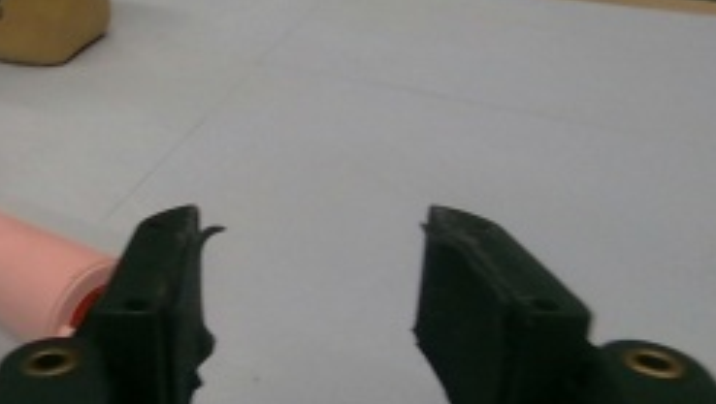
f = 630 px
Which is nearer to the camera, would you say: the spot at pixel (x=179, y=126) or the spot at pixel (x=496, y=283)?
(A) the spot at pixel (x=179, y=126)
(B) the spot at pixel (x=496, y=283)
B
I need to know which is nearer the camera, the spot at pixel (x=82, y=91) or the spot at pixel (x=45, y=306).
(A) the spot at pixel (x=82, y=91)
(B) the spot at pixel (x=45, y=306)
B
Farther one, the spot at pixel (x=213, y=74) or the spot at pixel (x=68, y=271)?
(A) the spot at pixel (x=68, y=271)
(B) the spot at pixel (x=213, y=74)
B
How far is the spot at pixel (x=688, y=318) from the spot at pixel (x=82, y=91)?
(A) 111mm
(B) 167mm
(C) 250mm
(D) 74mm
C
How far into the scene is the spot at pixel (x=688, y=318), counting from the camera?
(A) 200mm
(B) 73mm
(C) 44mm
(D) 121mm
A
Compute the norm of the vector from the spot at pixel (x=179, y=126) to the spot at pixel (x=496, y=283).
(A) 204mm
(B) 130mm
A
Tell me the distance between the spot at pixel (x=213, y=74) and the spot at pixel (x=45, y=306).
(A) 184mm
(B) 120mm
A
